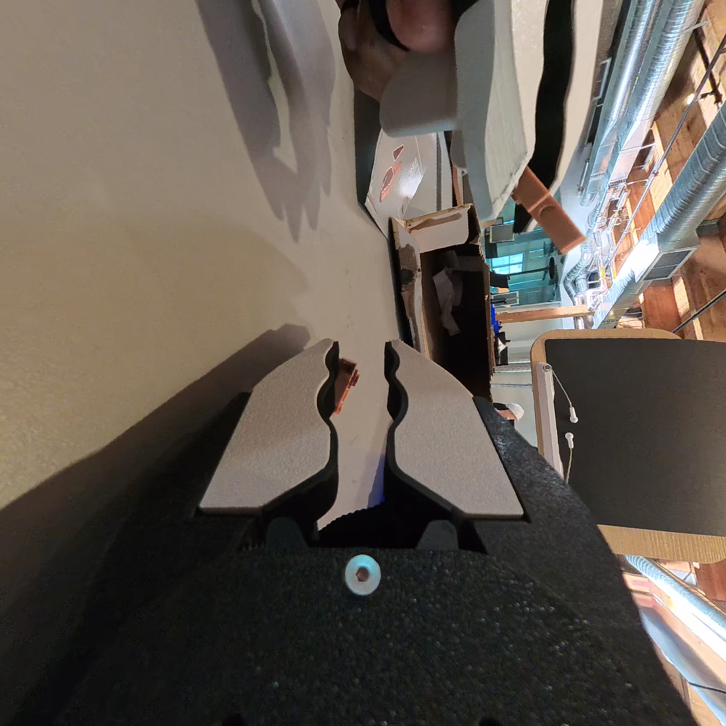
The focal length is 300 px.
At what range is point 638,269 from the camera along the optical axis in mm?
3840

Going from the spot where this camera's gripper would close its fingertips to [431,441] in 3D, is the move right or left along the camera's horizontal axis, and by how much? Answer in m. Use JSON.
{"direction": "right", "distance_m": 0.018}

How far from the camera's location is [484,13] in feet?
0.27

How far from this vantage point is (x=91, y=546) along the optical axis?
0.244 ft

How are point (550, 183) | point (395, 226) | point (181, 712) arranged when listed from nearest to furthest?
1. point (181, 712)
2. point (550, 183)
3. point (395, 226)

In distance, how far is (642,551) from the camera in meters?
0.42

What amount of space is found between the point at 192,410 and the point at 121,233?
5.5 cm

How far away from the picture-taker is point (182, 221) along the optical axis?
10.1cm

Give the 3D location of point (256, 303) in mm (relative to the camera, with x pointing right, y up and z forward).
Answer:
(-45, 25, 130)

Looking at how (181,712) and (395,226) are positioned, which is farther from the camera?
(395,226)

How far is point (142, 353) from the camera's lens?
3.45 inches

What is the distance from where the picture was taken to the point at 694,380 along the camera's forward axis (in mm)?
480

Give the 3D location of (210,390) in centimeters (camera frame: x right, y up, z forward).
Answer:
(-5.4, -1.0, 10.7)

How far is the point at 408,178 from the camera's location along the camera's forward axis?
0.31 meters

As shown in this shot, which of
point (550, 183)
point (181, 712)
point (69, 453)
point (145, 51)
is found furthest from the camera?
point (550, 183)

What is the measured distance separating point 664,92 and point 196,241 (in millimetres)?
6512

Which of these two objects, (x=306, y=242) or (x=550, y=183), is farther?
(x=306, y=242)

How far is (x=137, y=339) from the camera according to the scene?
8.7 centimetres

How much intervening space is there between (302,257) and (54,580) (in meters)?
0.15

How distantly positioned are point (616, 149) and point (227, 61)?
7101 mm

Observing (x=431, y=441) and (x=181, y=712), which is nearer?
(x=181, y=712)

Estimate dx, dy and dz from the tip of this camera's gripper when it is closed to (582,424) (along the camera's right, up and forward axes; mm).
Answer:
(345, -106, 335)

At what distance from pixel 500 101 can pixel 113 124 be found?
0.361 feet

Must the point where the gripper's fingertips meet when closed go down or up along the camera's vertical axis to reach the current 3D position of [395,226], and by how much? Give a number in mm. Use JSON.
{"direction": "up", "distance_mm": 121}

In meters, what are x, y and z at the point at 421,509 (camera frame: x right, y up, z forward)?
(0.013, -0.033, 0.069)

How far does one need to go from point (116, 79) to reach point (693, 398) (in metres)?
0.71

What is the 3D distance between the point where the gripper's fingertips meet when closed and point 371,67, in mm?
139
